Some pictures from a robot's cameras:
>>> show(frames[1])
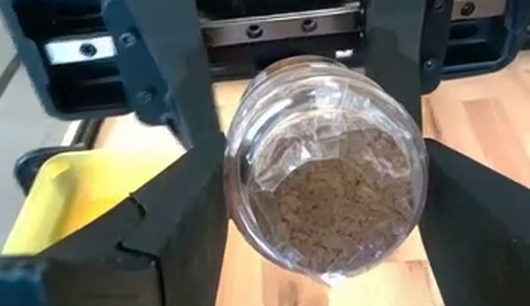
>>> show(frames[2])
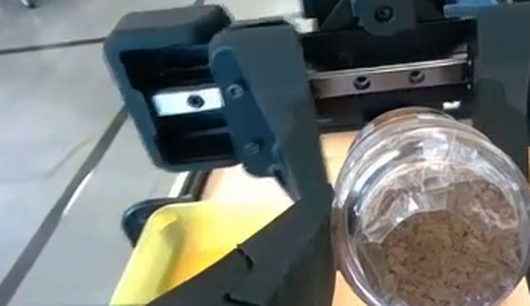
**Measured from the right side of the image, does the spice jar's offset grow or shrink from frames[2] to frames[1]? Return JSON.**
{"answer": "grow"}

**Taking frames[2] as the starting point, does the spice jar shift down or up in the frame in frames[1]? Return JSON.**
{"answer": "up"}

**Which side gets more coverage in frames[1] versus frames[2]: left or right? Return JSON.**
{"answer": "right"}

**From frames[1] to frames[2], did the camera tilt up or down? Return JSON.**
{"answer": "up"}

